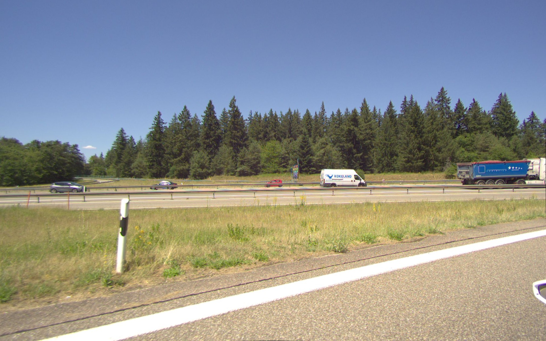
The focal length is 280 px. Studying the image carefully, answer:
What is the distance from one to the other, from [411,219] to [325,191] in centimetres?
2436

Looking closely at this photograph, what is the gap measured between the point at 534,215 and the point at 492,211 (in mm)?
1203

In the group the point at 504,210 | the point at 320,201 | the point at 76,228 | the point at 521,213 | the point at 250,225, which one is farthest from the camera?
the point at 320,201

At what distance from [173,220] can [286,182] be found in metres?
37.9

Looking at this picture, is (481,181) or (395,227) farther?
(481,181)

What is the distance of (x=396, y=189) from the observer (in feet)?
110

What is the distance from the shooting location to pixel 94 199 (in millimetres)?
26044

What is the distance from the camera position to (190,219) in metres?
9.40

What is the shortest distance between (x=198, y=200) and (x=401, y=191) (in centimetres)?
2133

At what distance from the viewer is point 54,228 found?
7258 millimetres

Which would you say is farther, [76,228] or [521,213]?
[521,213]

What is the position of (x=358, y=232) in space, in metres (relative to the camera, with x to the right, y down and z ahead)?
(2.02, 1.39, 6.80)

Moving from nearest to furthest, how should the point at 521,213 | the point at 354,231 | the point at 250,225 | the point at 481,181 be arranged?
the point at 354,231 < the point at 250,225 < the point at 521,213 < the point at 481,181

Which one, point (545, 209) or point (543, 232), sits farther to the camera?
point (545, 209)

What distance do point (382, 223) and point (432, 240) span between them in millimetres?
1695

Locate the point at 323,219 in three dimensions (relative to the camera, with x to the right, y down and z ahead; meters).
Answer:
(1.51, 1.41, 8.76)

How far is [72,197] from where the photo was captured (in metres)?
30.2

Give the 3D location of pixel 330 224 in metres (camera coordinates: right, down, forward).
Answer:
(1.52, 1.37, 7.66)

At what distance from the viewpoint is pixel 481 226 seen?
8115 millimetres

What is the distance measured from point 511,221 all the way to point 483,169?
32.5 metres

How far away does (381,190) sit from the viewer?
33536 millimetres

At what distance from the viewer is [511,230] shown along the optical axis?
7.28 meters

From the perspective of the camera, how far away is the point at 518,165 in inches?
1477
